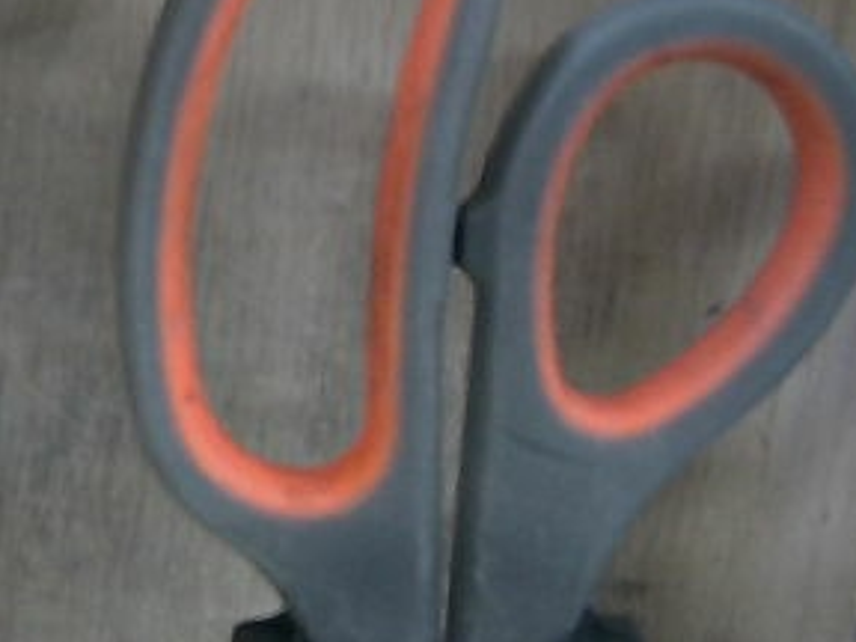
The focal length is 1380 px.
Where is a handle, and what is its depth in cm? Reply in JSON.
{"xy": [343, 533], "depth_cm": 14.1}
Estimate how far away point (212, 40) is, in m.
0.138
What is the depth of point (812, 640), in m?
0.174
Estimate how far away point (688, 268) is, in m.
0.191
